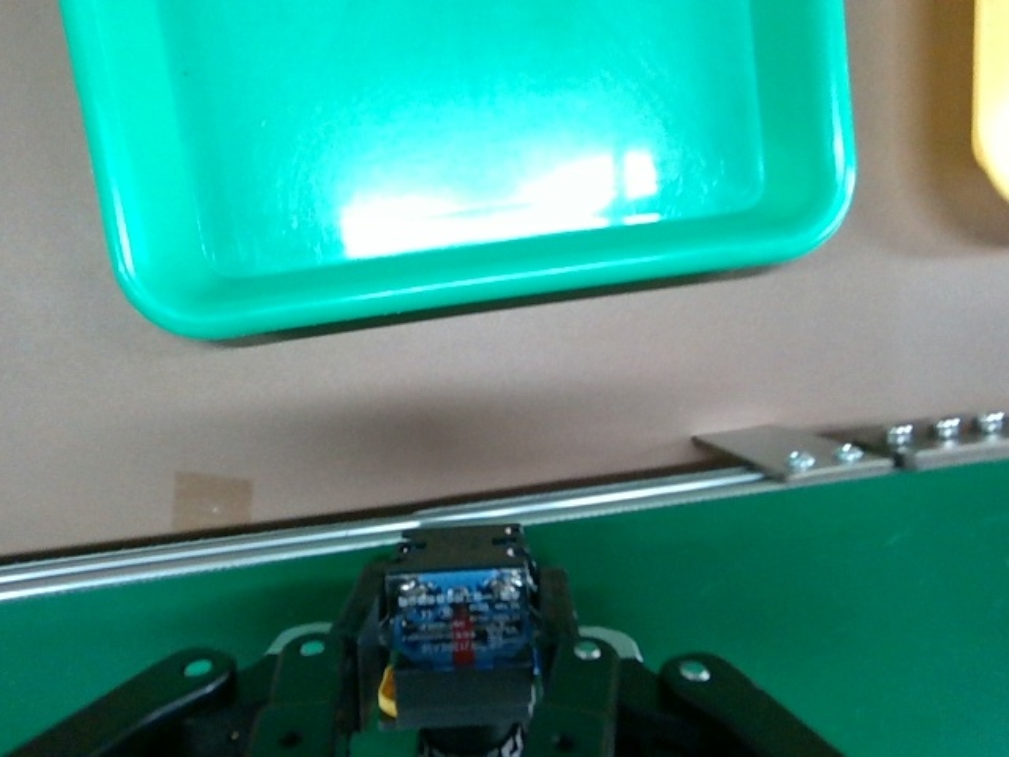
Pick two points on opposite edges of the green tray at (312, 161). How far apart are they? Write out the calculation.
True size ≈ 25.4 cm
Edge pixels: (95, 168), (853, 168)
Apparent size = 853 - 95 = 758 px
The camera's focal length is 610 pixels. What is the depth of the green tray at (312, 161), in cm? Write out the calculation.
Depth = focal length × true size / apparent size = 610 × 25.4 / 758 = 20.4 cm
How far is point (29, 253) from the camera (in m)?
0.221
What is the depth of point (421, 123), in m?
0.223
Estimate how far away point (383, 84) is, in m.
0.221
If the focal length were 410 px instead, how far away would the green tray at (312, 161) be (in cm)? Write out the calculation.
Depth = focal length × true size / apparent size = 410 × 25.4 / 758 = 13.7 cm
